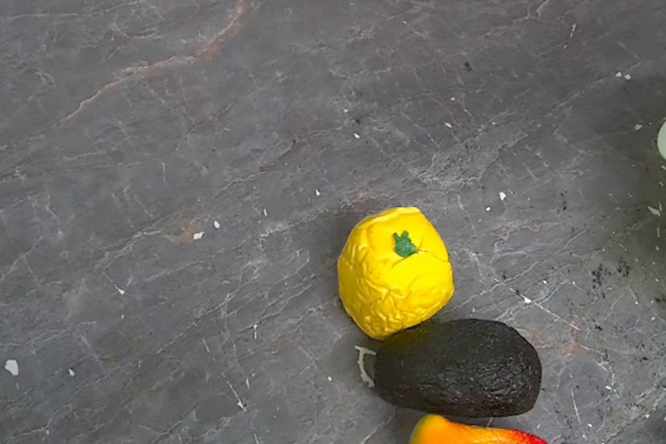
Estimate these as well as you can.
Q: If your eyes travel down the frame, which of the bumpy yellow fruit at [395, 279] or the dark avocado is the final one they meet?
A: The dark avocado
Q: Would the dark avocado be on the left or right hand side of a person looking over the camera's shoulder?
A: Right
